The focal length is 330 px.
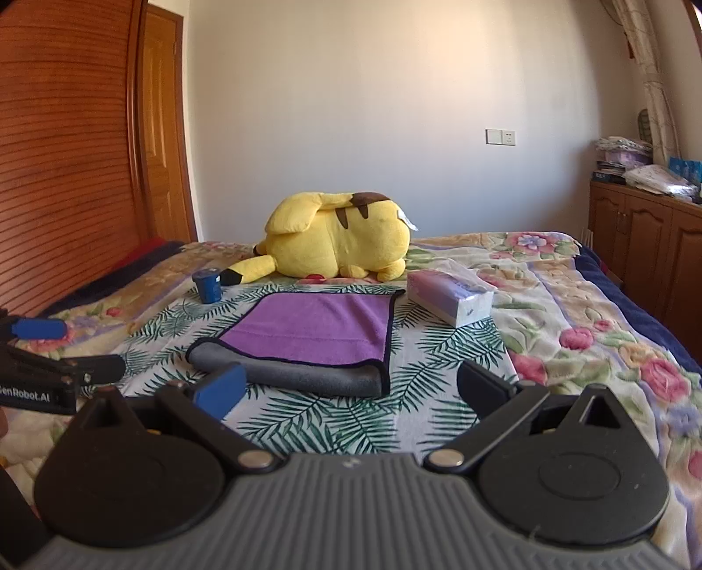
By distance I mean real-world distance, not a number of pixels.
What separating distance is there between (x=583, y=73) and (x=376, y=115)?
1.323 metres

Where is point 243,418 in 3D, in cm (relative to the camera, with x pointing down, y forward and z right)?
(15.3, 34.5, -13.0)

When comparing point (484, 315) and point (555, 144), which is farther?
point (555, 144)

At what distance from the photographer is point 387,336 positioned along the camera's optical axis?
20.07 inches

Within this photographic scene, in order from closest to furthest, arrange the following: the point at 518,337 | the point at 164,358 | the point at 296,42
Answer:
the point at 164,358 < the point at 518,337 < the point at 296,42

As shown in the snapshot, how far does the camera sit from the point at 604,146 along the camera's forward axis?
49.29 inches

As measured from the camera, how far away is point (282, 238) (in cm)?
81.7

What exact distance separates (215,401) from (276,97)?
1998 mm

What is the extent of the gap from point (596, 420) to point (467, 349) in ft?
1.368

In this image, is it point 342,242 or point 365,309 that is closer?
point 365,309

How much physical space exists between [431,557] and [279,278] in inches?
32.53

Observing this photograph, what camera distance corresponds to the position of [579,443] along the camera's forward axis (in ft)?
0.170

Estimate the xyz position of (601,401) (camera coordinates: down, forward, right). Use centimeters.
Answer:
(3.2, 6.8, 7.0)

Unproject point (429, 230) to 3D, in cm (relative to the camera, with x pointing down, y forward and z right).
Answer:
(-33.3, 180.9, 43.5)

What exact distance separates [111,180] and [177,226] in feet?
3.562

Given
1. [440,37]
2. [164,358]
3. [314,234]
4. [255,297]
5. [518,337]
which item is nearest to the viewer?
[164,358]

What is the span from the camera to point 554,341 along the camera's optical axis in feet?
1.629

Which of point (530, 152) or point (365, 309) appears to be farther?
point (530, 152)

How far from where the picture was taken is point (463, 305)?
517 millimetres

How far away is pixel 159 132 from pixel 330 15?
1.245 meters

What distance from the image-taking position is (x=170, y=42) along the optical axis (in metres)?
1.426

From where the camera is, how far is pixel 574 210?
5.109ft

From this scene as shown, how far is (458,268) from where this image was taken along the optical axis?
0.596 meters
